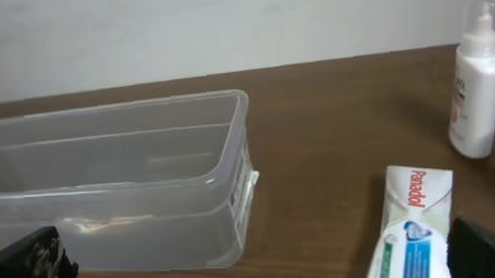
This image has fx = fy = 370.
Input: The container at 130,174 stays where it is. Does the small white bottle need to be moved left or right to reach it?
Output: left
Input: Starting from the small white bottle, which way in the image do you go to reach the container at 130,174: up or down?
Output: down
